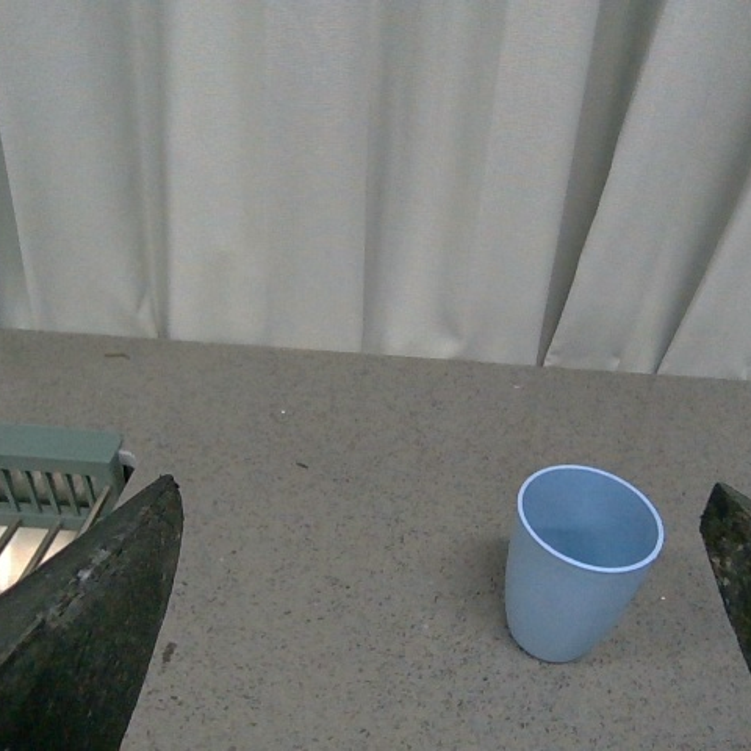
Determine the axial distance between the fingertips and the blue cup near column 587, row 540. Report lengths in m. approx. 0.206 meters
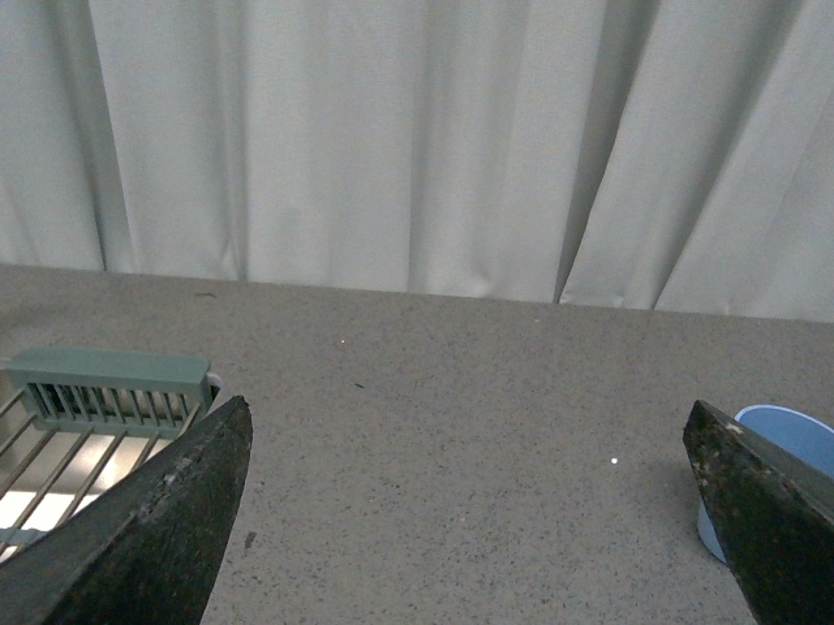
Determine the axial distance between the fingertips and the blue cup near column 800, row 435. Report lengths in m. approx. 0.204 meters
